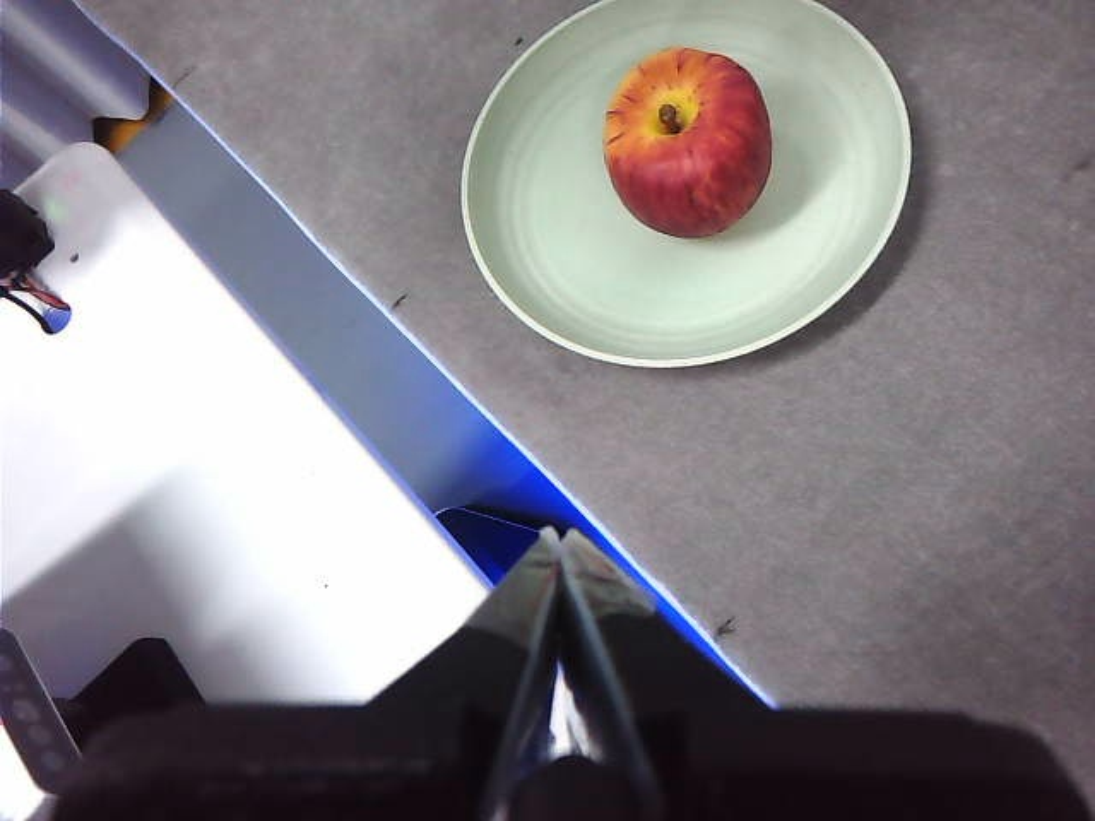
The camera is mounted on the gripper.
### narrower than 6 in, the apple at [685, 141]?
yep

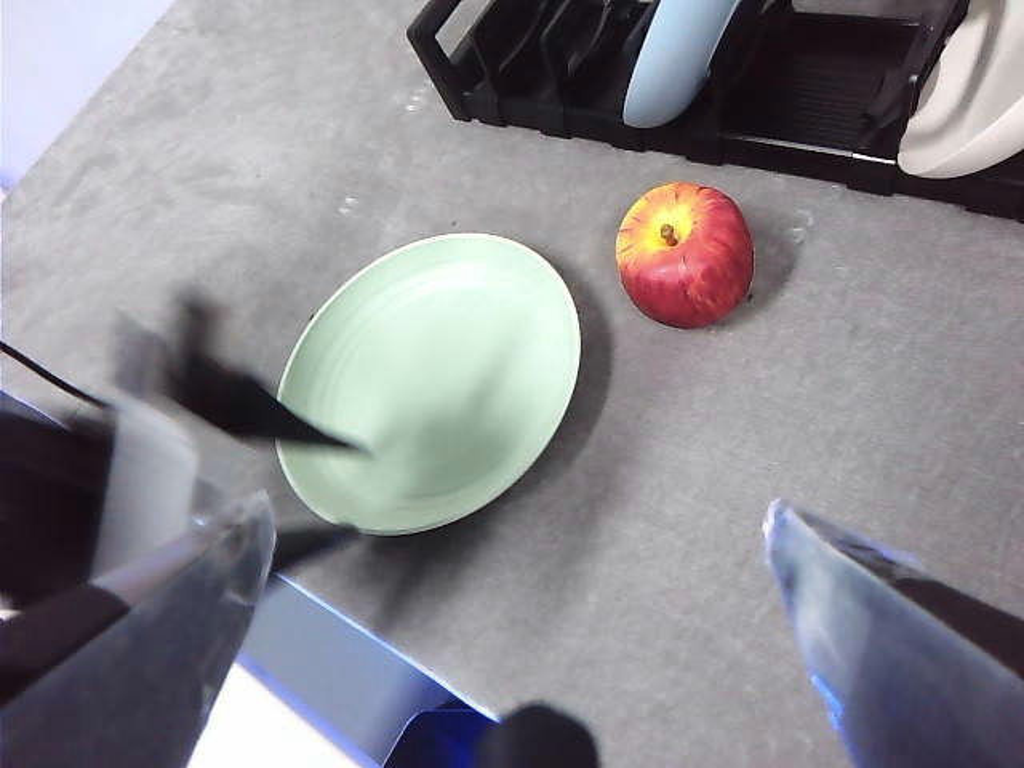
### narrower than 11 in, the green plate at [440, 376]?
yep

